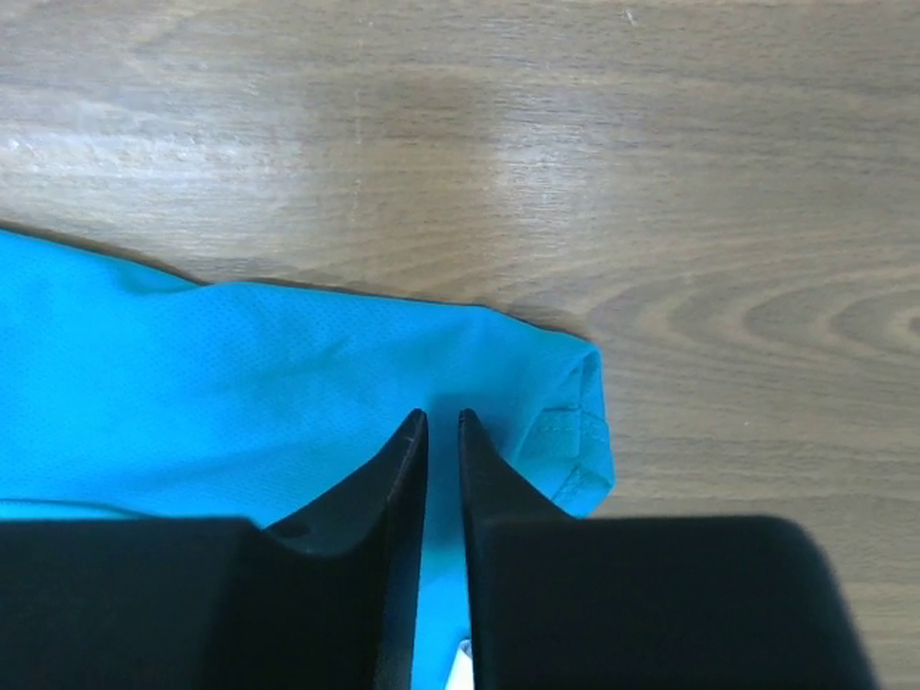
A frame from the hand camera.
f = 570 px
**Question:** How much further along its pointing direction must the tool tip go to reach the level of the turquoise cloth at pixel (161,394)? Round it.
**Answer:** Roughly 1 cm.

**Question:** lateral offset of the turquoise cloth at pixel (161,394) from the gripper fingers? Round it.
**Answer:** Left 8 cm.

